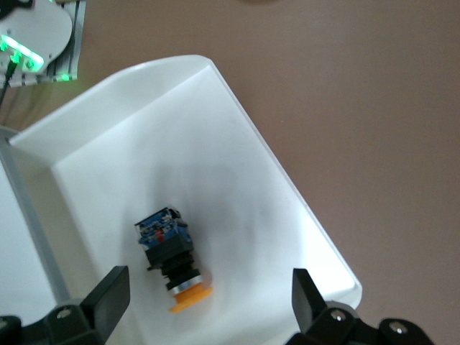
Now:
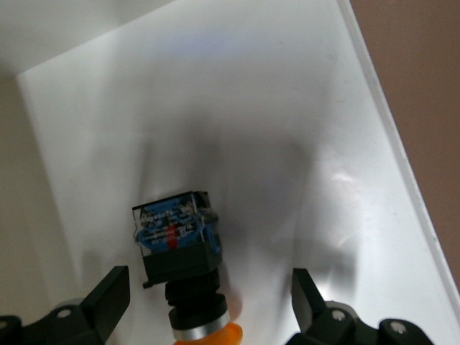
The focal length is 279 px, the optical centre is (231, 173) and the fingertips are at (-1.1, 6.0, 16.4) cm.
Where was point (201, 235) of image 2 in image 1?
[176, 230]
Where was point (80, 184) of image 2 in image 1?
[98, 224]
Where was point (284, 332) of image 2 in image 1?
[237, 282]
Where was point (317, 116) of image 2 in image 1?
[232, 153]
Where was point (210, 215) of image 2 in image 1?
[181, 223]
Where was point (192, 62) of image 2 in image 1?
[157, 139]
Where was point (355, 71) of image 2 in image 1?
[246, 126]
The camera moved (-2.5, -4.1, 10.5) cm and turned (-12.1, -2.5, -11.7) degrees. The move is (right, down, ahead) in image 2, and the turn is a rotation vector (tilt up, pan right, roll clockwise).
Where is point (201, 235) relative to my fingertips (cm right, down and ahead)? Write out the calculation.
Match in image 1: (176, 230)
Lens distortion: small
Without the rotation = (176, 230) rotated by (12.1, 2.5, 11.7) degrees = (185, 160)
Shift in y = 160 - 235 = -75 px
Pixels from centre = 160 - 173 = -13 px
Depth = (focal length * move down - pixels from centre * move ahead) / shift = (279 * (-4.1) - (-13) * 10.5) / (-75) = (-1143.9 - (-136.5)) / (-75) = -1007.4 / (-75) = 13.4 cm
Right of the camera = (x - centre x) * depth / focal length = (201 - 231) * 13.4 / 279 = -1.4 cm
Down from the camera = (y - centre y) * depth / focal length = (235 - 173) * 13.4 / 279 = 3.0 cm
From the fingertips = (right, down, depth) - fingertips = (-1.4, 3.0, 13.4) - (-1.1, 6.0, 16.4) = (-0.3, -3.0, -3.0) cm
Would the fingertips close on that exact spot? no
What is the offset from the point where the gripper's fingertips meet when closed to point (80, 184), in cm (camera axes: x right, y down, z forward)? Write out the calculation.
Match in image 1: (98, 224)
Lens distortion: small
Without the rotation = (98, 224) rotated by (12.1, 2.5, 11.7) degrees = (112, 139)
Shift in y = 139 - 184 = -45 px
Pixels from centre = 139 - 173 = -34 px
Depth = (focal length * move down - pixels from centre * move ahead) / shift = (279 * (-4.1) - (-34) * 10.5) / (-45) = (-1143.9 - (-357)) / (-45) = -786.9 / (-45) = 17.5 cm
Right of the camera = (x - centre x) * depth / focal length = (80 - 231) * 17.5 / 279 = -9.5 cm
Down from the camera = (y - centre y) * depth / focal length = (184 - 173) * 17.5 / 279 = 0.7 cm
From the fingertips = (right, down, depth) - fingertips = (-9.5, 0.7, 17.5) - (-1.1, 6.0, 16.4) = (-8.4, -5.3, 1.1) cm
Would the fingertips close on that exact spot? no
